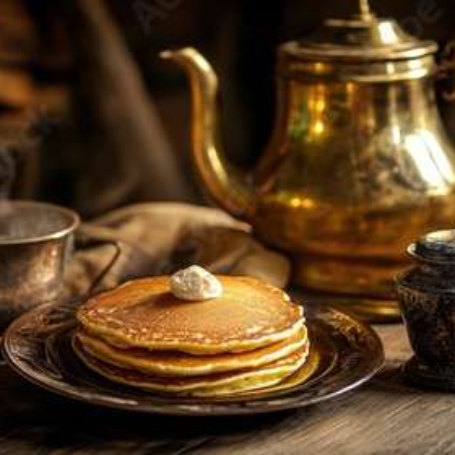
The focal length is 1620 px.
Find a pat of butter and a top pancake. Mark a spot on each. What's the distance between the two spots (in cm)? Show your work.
Pat of butter: pixel (195, 285), depth ≈ 90.0 cm
Top pancake: pixel (192, 317), depth ≈ 88.0 cm
Gap in the image plane ≈ 1.7 cm
Depth gap = 90.0 − 88.0 = 2.0 cm
Distance = √(gap in the image plane² + depth gap²) = √(1.7² + 2.0²) = 2.6 cm
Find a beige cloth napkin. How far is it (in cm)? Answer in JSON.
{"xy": [173, 246], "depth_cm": 114.1}
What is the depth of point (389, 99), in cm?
103.7
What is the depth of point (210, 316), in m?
0.882
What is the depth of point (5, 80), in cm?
142.9
